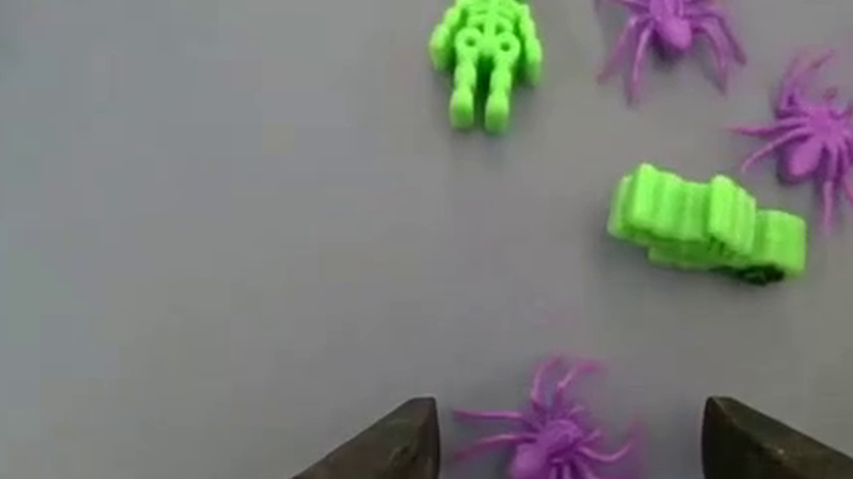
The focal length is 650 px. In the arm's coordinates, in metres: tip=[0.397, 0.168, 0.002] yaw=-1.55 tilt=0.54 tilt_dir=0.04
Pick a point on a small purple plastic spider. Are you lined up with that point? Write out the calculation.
Small purple plastic spider: pixel (553, 444)
Going straight down, the gripper lands at: (574, 429)
Gap right in the picture ≈ -0.004 m
Gap up in the picture ≈ -0.003 m
Picture right, in the arm's axes = (cos(yaw), sin(yaw)) = (cos(-1.55), sin(-1.55)) = (0.021, -1.000)
Picture up, in the arm's axes = (-sin(yaw), cos(yaw)) = (1.000, 0.021)
Move = gap right × picture right + gap up × picture up = -0.004 × (0.021, -1.000) + (-0.003) × (1.000, 0.021) = (-0.003, 0.004) m
Goal = tip + move = (0.397, 0.168) + (-0.003, 0.004) = (0.394, 0.172) m
Length of the move = √((-0.003)² + 0.004²) = 0.005 m
Lined up (within 0.02 m)? 0.005 < 0.02, so yes
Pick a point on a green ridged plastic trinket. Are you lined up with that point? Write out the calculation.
Green ridged plastic trinket: pixel (706, 223)
Going straight down, the gripper lands at: (574, 429)
Gap right in the picture ≈ 0.021 m
Gap up in the picture ≈ 0.032 m
Picture right, in the arm's axes = (cos(yaw), sin(yaw)) = (cos(-1.55), sin(-1.55)) = (0.021, -1.000)
Picture up, in the arm's axes = (-sin(yaw), cos(yaw)) = (1.000, 0.021)
Move = gap right × picture right + gap up × picture up = 0.021 × (0.021, -1.000) + 0.032 × (1.000, 0.021) = (0.032, -0.020) m
Goal = tip + move = (0.397, 0.168) + (0.032, -0.020) = (0.429, 0.148) m
Length of the move = √(0.032² + (-0.020)²) = 0.038 m
Lined up (within 0.02 m)? 0.038 ≥ 0.02, so no
